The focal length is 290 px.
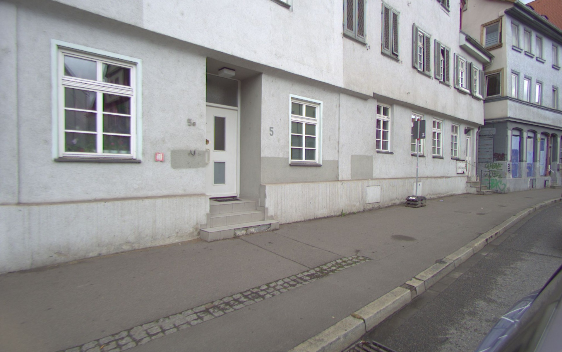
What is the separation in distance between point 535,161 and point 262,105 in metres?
19.2

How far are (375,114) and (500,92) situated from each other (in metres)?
11.2

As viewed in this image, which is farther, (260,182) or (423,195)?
(423,195)

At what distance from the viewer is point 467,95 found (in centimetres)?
1428

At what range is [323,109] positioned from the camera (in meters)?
7.87

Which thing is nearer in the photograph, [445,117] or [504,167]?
[445,117]

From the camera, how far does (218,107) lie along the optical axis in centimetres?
696

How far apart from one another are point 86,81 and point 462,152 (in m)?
15.9

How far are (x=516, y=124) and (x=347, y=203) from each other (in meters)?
13.6

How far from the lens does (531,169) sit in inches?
681

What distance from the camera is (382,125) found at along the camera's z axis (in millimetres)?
9940

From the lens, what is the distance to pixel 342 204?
8.24m

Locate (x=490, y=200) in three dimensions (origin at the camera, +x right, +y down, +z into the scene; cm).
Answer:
(855, 107, 1168)

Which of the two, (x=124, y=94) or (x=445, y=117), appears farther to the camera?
(x=445, y=117)

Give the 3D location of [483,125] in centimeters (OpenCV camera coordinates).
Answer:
(1172, -255, 1648)

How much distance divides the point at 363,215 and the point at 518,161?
1408 centimetres

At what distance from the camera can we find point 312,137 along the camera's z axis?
25.6 ft

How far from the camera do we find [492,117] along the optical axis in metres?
16.1

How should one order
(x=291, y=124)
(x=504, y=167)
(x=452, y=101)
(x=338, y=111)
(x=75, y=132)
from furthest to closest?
(x=504, y=167)
(x=452, y=101)
(x=338, y=111)
(x=291, y=124)
(x=75, y=132)

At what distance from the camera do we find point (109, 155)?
15.8 ft

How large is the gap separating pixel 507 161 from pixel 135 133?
18149 mm

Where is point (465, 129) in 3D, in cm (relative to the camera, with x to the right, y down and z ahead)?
(952, -211, 1468)

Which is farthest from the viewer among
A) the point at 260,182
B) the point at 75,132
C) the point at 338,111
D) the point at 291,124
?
the point at 338,111
